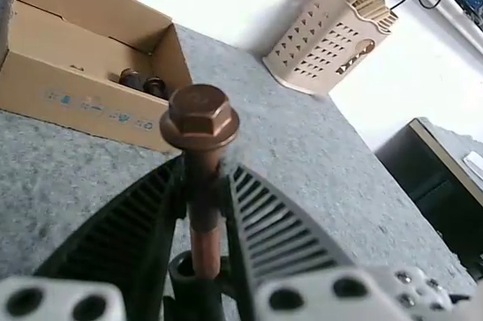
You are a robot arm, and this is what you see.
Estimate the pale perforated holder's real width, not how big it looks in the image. around 15.6 cm
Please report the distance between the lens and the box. around 26.7 cm
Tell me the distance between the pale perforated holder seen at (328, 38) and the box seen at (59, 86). around 46.5 cm
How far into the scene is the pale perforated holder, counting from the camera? around 62.1 cm
